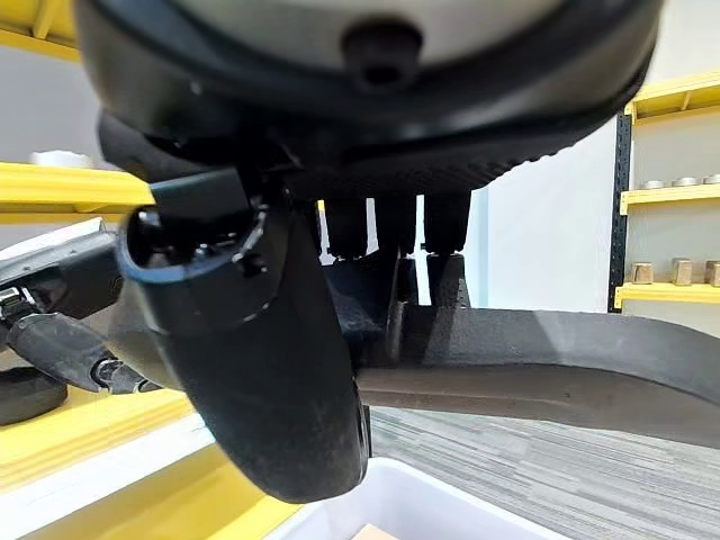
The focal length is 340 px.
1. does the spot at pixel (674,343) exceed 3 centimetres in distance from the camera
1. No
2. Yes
2
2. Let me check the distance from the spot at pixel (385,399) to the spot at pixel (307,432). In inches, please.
0.9 inches
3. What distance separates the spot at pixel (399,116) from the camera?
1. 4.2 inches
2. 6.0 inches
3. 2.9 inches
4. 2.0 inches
4
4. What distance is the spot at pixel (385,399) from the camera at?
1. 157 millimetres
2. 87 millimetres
2
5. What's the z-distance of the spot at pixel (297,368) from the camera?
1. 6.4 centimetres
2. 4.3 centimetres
1
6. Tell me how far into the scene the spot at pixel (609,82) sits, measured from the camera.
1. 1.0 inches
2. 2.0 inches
2
